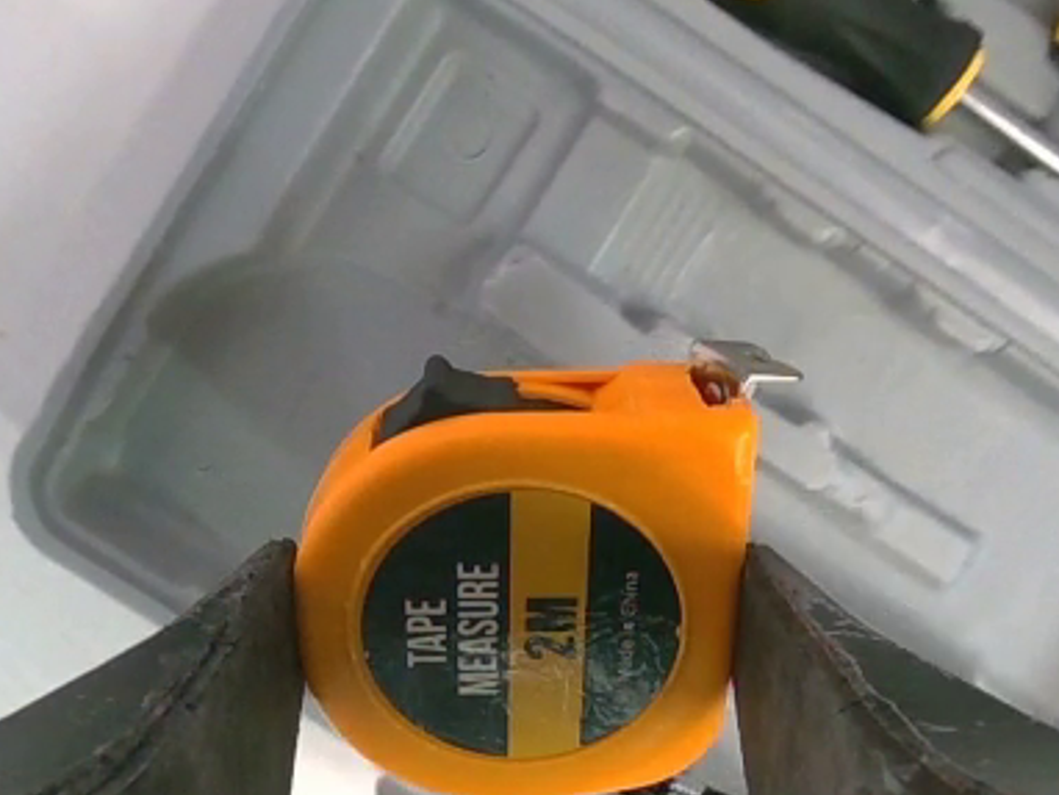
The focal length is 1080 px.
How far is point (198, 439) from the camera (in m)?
0.198
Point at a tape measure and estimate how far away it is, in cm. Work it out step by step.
Location: (519, 563)
Opposite edges: (310, 508), (736, 598)
Apparent size = sqrt((736 - 310)^2 + (598 - 508)^2) = 435 px
Physical size: about 5.4 cm
Distance = focal length * physical size / apparent size = 1080 * 5.4 / 435 = 13.4 cm
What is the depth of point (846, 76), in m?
0.173
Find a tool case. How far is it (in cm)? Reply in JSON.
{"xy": [503, 148], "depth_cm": 18.9}
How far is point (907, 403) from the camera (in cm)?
19.5
